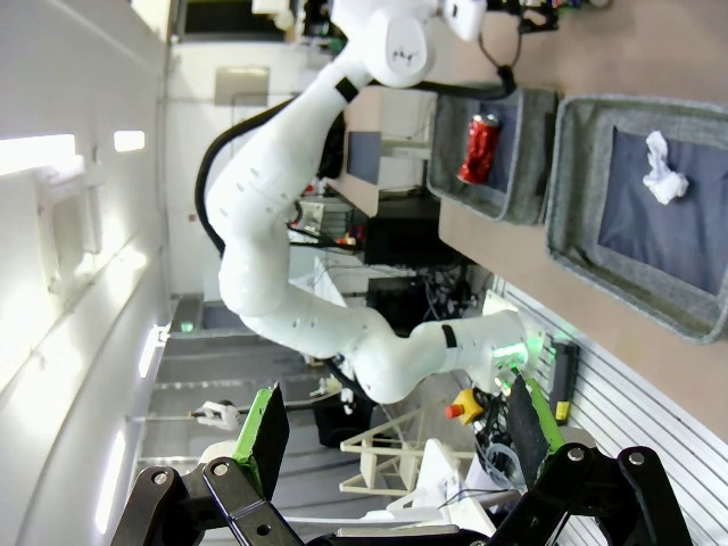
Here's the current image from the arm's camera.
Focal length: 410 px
How distant is point x=123, y=83 from point x=176, y=377? Answer in metres. Just the number.
3.17

Is point x=360, y=206 further away from the camera than point x=381, y=42?
Yes.

Which has the larger distance to the camera, point x=123, y=83 or point x=593, y=124?
point x=123, y=83

Point x=419, y=518 closer than 2 metres to the lens?
Yes.

How far away from the viewer does point x=367, y=360 sit? Answer in metres. Just the number.
0.80

